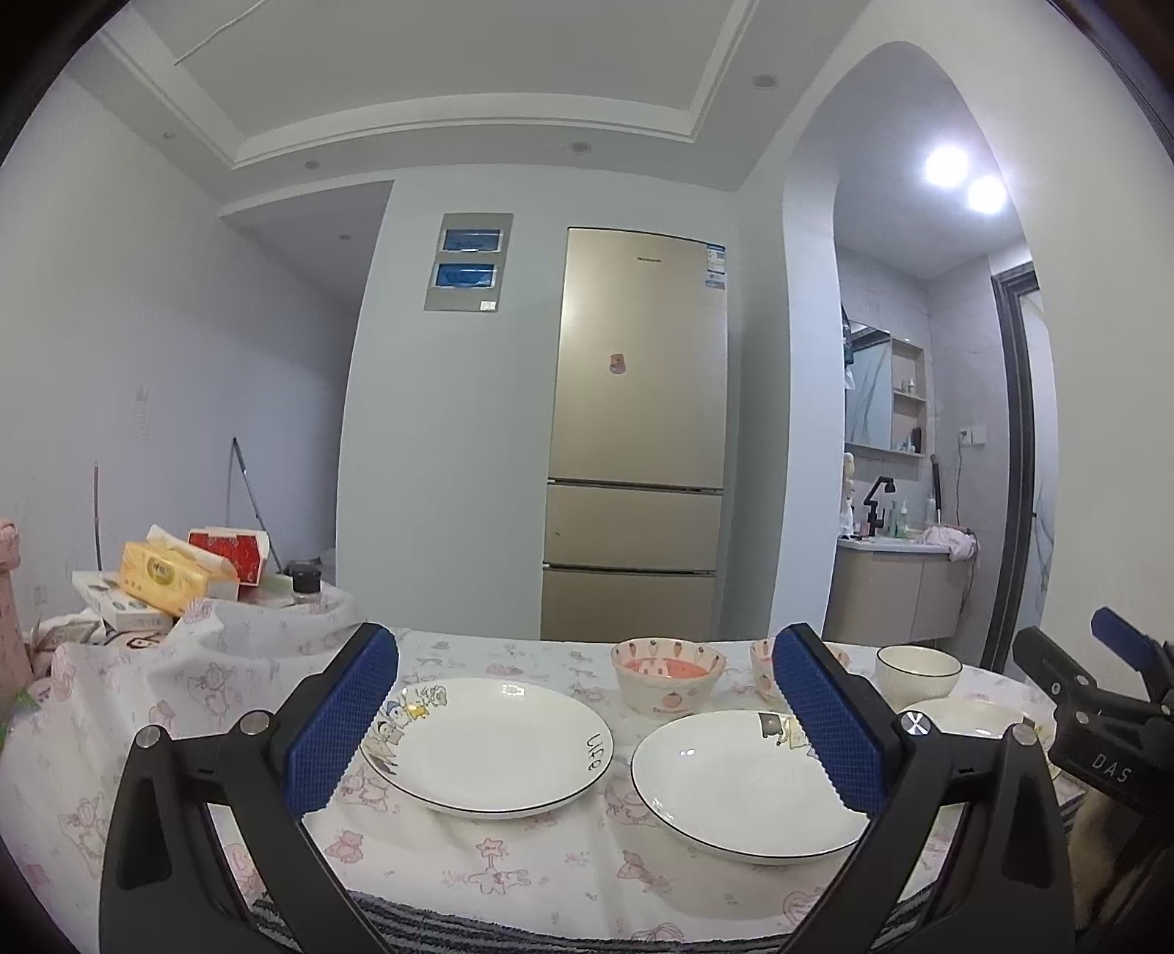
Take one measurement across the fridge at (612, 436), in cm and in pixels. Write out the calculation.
Physical size ~ 51.1 cm
Edge pixels: (552, 433), (724, 443)
Size in pixels = sqrt((724 - 552)**2 + (443 - 433)**2) = 172 px
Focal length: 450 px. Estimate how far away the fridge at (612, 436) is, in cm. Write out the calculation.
Distance from the camera = focal length * physical size / size in pixels = 450 * 51.1 / 172 = 133.7 cm
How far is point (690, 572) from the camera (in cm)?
130.5
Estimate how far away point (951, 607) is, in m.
1.450
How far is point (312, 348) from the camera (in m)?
3.044
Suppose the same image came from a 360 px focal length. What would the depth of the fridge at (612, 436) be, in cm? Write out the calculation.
Distance from the camera = focal length * physical size / size in pixels = 360 * 51.1 / 172 = 107.0 cm
